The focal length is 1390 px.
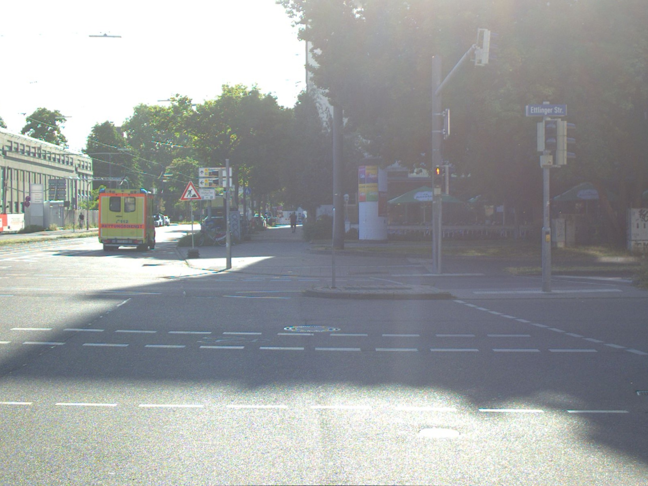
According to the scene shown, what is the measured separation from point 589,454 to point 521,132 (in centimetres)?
3554

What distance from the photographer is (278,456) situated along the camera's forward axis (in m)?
9.14

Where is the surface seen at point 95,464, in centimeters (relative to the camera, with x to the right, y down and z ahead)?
(-145, 140, 880)

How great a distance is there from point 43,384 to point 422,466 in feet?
16.8

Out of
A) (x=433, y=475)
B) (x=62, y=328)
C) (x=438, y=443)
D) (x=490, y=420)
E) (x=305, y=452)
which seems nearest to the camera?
(x=433, y=475)

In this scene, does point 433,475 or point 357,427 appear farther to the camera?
point 357,427

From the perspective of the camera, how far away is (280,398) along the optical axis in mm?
12069

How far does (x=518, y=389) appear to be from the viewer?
13.1 meters

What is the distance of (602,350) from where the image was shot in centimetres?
1662

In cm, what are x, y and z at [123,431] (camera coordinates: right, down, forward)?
(-148, 138, 1021)

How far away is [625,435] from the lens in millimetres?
10290

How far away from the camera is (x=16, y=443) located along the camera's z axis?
9527mm

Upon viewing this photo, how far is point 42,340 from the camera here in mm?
16956

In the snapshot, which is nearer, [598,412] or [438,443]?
[438,443]

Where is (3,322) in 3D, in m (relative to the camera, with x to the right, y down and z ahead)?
(-4.44, 1.10, 19.20)

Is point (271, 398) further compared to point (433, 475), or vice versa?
point (271, 398)

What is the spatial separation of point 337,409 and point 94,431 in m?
2.21

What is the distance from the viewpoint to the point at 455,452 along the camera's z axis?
31.4 ft

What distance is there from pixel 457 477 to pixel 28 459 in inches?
107

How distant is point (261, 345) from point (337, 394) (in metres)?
4.44

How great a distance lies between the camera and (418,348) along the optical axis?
16750mm

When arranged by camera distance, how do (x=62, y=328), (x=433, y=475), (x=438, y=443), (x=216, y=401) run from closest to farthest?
(x=433, y=475), (x=438, y=443), (x=216, y=401), (x=62, y=328)

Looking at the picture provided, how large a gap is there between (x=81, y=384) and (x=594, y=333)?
27.2 ft
